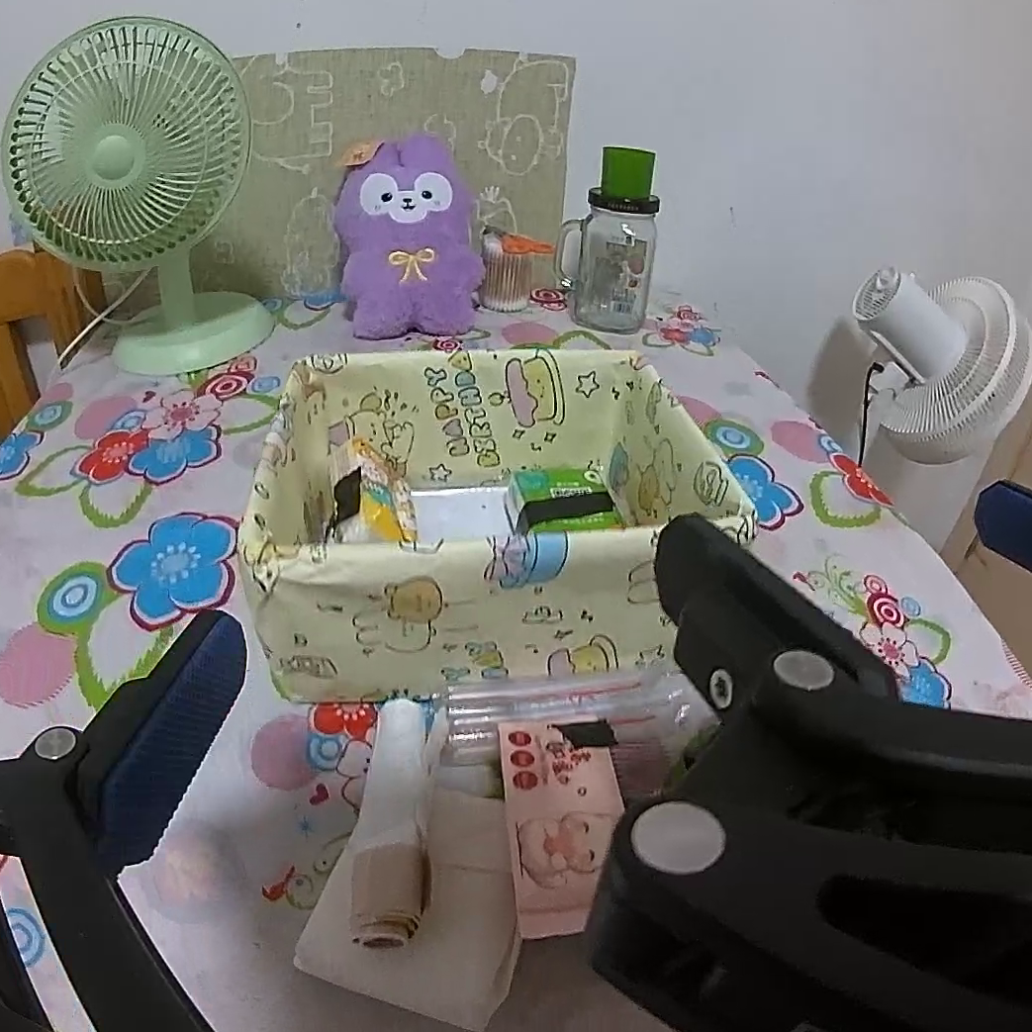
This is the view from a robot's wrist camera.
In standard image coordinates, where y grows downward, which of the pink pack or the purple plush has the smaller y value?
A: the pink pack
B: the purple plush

B

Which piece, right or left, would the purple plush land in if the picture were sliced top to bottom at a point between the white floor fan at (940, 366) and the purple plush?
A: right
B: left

B

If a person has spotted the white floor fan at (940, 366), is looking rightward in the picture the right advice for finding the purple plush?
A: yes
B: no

B

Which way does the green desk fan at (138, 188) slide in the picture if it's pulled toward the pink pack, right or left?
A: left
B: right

B

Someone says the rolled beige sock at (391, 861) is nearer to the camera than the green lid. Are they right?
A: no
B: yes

B

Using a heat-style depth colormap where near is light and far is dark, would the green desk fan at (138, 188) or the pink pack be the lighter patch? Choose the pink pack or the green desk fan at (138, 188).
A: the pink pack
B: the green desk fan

A

